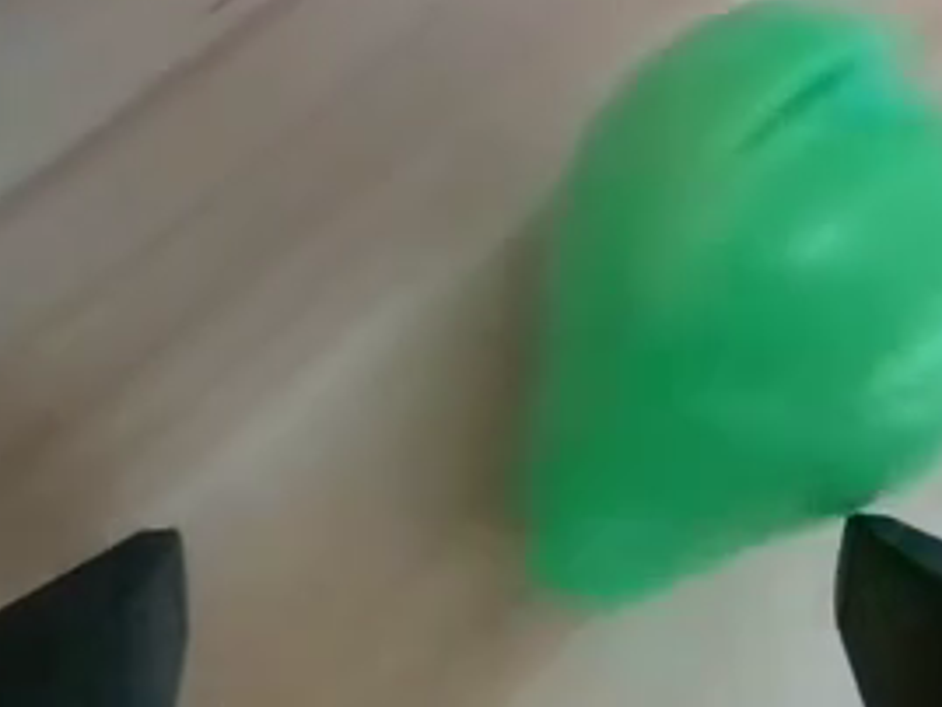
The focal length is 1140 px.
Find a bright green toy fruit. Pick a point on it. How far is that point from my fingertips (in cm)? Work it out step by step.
Where the fingertips would meet: at (509, 574), depth ≈ 11.0 cm
Bright green toy fruit: at (793, 278), depth ≈ 10.5 cm
Forward = object depth - fingertip depth = 10.5 - 11.0 = -0.5 cm
Right of the fingertips ≈ 2.6 cm
Down from the fingertips ≈ -2.8 cm
Distance = sqrt(forward^2 + right^2 + down^2) = sqrt((-0.5)^2 + 2.6^2 + (-2.8)^2) = 3.9 cm
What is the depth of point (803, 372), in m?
0.107
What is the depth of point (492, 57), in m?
0.138
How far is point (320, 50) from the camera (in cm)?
13.1
